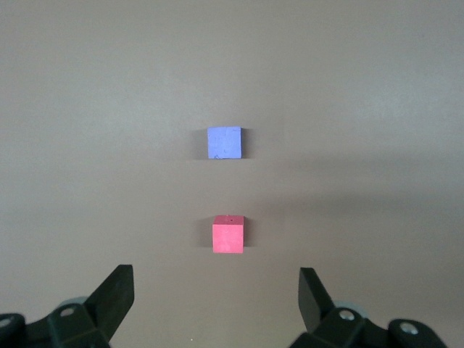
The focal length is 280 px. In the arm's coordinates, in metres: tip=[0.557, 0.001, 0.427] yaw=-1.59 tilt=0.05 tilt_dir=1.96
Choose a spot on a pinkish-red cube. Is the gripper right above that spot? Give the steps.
Pinkish-red cube: at (228, 226)
Where the gripper would land: (239, 184)
Error right in the image ≈ -0.022 m
Error up in the image ≈ -0.076 m
Image right, in the arm's axes = (cos(yaw), sin(yaw)) = (cos(-1.59), sin(-1.59)) = (-0.019, -1.000)
Image up, in the arm's axes = (-sin(yaw), cos(yaw)) = (1.000, -0.019)
Move = error right · image right + error up · image up = -0.022 · (-0.019, -1.000) + (-0.076) · (1.000, -0.019) = (-0.076, 0.023) m
New position = tip + move = (0.557, 0.001) + (-0.076, 0.023) = (0.481, 0.024) m
Length of the move = √((-0.076)² + 0.023²) = 0.079 m
Lined up (within 0.02 m)? 0.079 ≥ 0.02, so no
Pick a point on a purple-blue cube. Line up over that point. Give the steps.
Purple-blue cube: at (225, 139)
Where the gripper would land: (239, 184)
Error right in the image ≈ -0.024 m
Error up in the image ≈ 0.092 m
Image right, in the arm's axes = (cos(yaw), sin(yaw)) = (cos(-1.59), sin(-1.59)) = (-0.019, -1.000)
Image up, in the arm's axes = (-sin(yaw), cos(yaw)) = (1.000, -0.019)
Move = error right · image right + error up · image up = -0.024 · (-0.019, -1.000) + 0.092 · (1.000, -0.019) = (0.092, 0.022) m
New position = tip + move = (0.557, 0.001) + (0.092, 0.022) = (0.649, 0.023) m
Length of the move = √(0.092² + 0.022²) = 0.095 m
Lined up already (within 0.02 m)? 0.095 ≥ 0.02, so no
